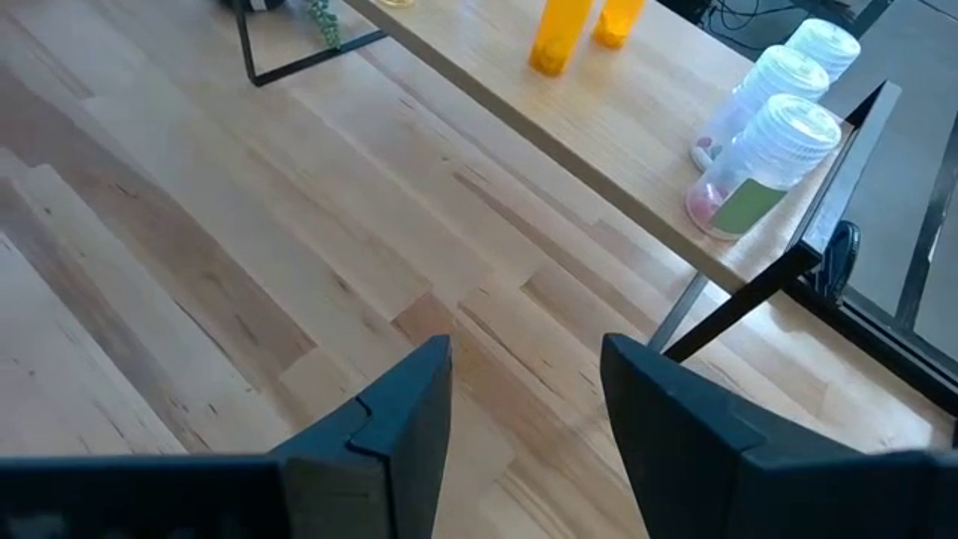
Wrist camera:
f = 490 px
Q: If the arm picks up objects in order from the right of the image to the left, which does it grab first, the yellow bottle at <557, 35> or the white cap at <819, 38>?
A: The white cap.
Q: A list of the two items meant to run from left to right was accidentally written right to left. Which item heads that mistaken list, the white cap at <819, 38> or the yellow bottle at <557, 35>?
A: The white cap.
